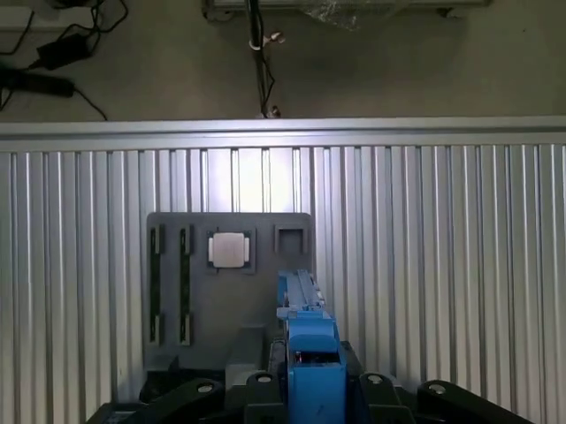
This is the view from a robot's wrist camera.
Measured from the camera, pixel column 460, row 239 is 45.3 cm away.
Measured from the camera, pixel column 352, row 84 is 129.7 cm away.
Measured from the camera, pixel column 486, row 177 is 45.8 cm away.
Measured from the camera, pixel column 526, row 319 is 45.5 cm away.
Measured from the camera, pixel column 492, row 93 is 132.4 cm away.
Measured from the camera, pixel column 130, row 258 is 44.1 cm away.
